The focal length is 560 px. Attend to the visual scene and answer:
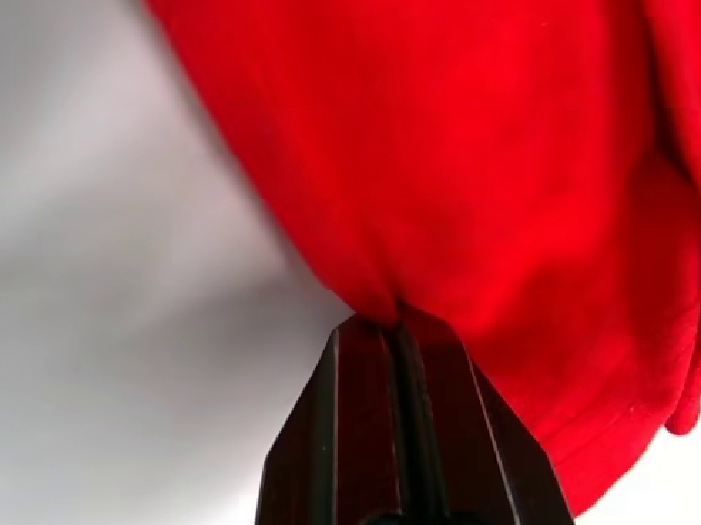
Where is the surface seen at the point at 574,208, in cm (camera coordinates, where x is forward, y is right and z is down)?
(10.1, 4.1, -1.0)

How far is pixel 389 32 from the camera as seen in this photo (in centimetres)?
7.5

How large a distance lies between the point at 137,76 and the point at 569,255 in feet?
0.260

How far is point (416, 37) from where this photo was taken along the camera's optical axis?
0.077m

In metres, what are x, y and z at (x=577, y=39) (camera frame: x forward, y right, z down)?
(0.089, 0.036, -0.036)

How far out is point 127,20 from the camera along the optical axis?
0.069m

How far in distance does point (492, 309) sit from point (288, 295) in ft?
0.118

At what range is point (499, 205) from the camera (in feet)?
0.304

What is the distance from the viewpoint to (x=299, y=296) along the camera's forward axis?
3.72 inches

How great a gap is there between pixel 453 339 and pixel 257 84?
0.138 feet

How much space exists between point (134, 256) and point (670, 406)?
4.55 inches

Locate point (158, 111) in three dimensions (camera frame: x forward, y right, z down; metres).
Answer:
(0.074, -0.026, -0.020)

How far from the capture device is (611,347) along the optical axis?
0.374 feet

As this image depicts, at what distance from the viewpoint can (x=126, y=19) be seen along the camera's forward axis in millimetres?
69

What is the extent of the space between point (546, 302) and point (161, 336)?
69 mm

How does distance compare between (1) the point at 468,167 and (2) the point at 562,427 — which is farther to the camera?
(2) the point at 562,427

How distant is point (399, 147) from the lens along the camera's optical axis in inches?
3.22

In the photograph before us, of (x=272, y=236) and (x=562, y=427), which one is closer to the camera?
(x=272, y=236)

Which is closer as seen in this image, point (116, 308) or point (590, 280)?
point (116, 308)

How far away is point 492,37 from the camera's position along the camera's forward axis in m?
0.082

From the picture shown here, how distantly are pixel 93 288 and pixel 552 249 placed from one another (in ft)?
0.254
